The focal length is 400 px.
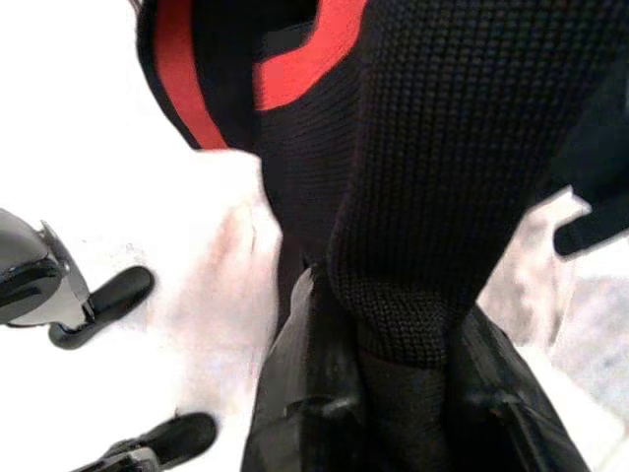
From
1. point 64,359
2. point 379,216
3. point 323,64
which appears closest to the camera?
point 379,216

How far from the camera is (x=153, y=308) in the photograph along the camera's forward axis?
0.69m

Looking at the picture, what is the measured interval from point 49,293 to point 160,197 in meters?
0.36

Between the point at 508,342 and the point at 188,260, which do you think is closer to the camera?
the point at 508,342

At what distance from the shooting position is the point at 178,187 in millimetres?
723

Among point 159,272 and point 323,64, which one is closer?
point 323,64

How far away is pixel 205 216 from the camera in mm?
720

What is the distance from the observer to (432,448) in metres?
0.06

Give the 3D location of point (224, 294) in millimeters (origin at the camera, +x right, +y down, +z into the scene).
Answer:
(-158, 103, 706)

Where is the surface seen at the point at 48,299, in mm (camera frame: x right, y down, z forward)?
(-260, 62, 388)

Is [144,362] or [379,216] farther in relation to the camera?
[144,362]

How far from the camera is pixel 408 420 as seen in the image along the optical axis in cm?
6.1

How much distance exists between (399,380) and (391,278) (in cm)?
1.6

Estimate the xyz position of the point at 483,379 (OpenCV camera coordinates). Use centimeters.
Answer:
(2.5, 2.1, 5.8)

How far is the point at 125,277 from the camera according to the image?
67.1 centimetres

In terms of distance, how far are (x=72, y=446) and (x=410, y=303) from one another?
30.65 inches

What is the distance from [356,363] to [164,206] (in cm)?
71.8

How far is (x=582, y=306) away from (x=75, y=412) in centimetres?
94.6

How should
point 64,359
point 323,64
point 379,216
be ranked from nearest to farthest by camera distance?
point 379,216 < point 323,64 < point 64,359

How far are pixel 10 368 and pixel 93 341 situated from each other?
0.411 ft

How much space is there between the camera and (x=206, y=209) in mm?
722

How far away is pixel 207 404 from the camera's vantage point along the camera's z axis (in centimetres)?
67.5

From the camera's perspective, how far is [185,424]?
2.085 feet
